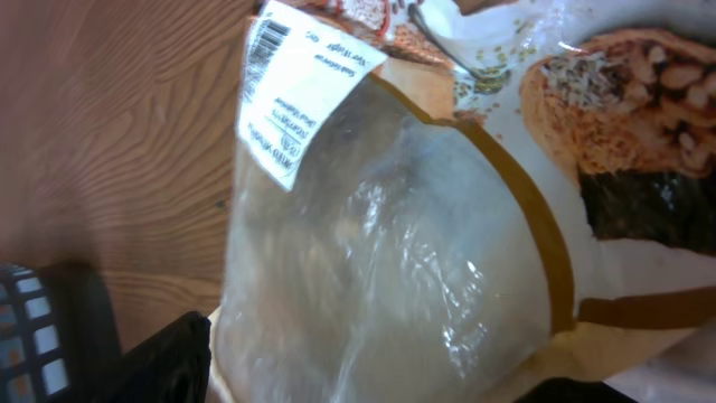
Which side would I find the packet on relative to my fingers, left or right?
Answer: right
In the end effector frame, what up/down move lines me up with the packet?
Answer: up by 0.7 cm
